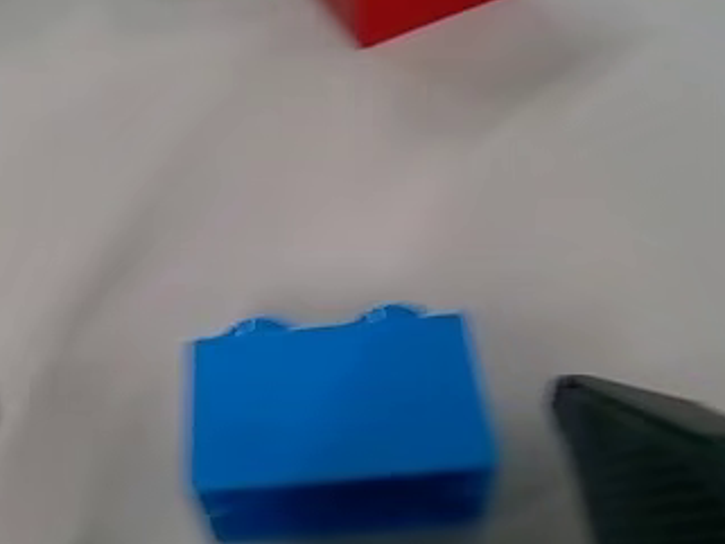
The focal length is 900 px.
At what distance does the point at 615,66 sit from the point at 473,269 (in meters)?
0.05

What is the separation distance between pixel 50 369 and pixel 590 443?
0.232ft

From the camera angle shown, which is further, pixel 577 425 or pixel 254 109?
pixel 254 109

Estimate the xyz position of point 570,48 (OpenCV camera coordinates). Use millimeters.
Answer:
(34, -37, 156)

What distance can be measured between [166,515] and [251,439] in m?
0.02

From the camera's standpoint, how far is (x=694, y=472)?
3.07 inches

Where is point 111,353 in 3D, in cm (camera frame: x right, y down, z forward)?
(-3.5, 1.1, 12.1)

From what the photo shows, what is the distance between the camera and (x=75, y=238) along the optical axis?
13.6 cm

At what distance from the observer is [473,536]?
0.10 metres

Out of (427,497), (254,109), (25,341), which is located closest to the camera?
(427,497)

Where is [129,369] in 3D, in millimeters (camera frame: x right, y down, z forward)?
(-32, 13, 119)

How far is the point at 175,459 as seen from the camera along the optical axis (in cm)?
11.0

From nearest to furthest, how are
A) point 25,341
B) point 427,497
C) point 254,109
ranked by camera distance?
1. point 427,497
2. point 25,341
3. point 254,109

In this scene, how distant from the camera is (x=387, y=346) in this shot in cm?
10.1

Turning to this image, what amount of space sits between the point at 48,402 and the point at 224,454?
35 millimetres

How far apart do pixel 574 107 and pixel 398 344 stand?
0.07 metres

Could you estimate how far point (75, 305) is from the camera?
12.7 centimetres

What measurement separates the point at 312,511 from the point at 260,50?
0.09 metres

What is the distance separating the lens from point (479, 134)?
0.15 meters

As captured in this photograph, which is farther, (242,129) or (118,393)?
(242,129)

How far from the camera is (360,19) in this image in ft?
0.52

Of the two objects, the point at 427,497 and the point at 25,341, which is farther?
the point at 25,341

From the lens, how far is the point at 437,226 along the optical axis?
13.4cm
